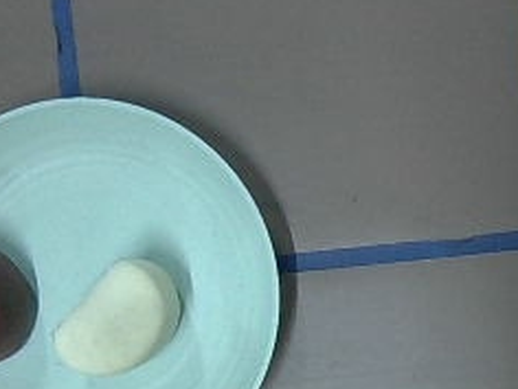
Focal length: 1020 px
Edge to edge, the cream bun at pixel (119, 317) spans 43mm.
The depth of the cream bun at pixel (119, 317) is 495mm.
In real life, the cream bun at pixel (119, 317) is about 64mm long.
